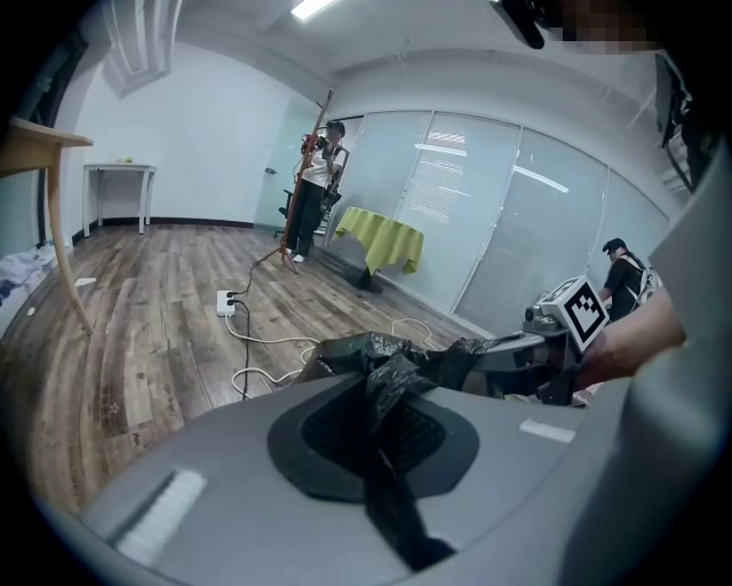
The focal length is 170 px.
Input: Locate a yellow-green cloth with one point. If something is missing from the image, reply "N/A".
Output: column 383, row 235
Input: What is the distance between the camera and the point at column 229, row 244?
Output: 1.64 metres.
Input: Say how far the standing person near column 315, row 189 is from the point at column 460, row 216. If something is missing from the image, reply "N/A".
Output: 1.62 metres.
